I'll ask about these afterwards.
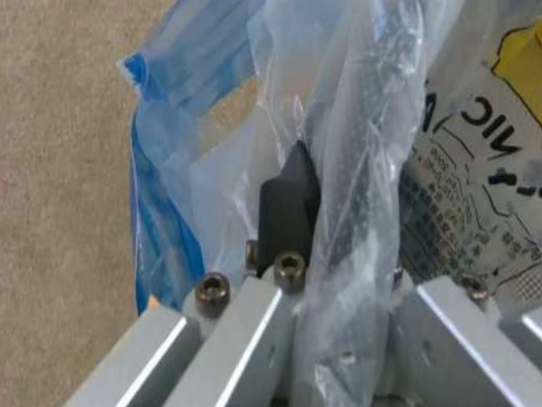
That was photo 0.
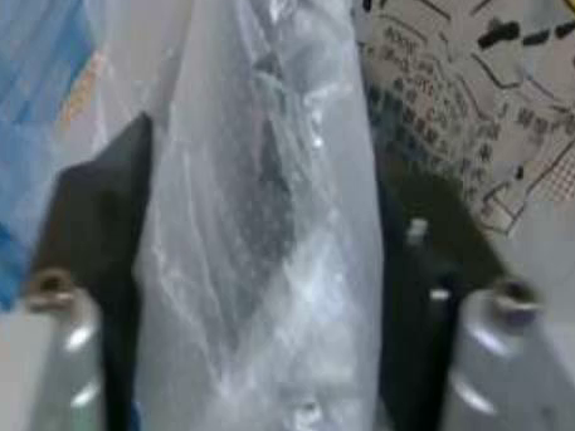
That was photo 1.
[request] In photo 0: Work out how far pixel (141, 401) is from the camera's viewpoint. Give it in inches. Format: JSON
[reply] {"value_in": 3.0}
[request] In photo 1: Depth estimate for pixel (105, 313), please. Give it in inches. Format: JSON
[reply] {"value_in": 3.3}
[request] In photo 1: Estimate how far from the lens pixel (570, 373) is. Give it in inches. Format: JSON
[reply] {"value_in": 3.0}
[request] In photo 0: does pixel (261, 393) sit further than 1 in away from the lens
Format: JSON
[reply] {"value": true}
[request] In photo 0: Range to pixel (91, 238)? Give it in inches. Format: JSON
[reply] {"value_in": 15.3}
